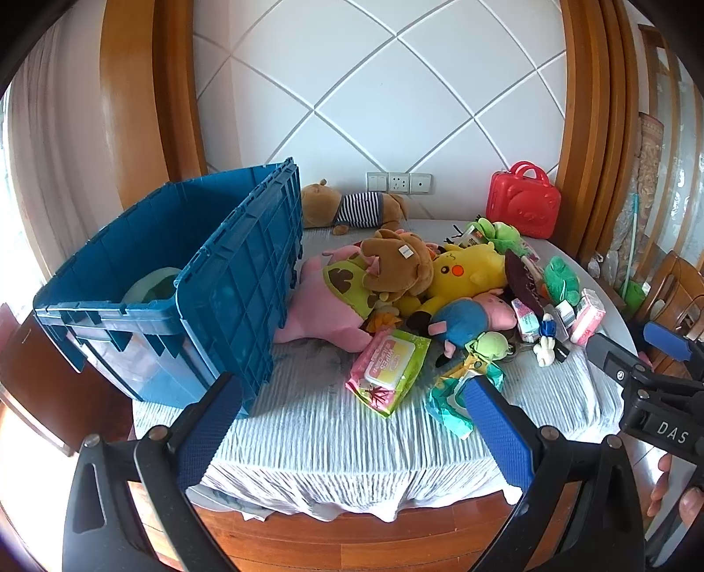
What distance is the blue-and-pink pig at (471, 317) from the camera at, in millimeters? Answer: Approximately 482 millimeters.
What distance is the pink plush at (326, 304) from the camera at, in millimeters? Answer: Approximately 498 millimeters.
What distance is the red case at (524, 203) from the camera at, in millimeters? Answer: Approximately 811 millimeters.
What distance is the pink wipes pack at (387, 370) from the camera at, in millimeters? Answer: Approximately 450 millimeters.
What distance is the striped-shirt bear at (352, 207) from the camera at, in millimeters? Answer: Approximately 881 millimeters.
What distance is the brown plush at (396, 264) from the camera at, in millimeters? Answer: Approximately 449 millimeters.
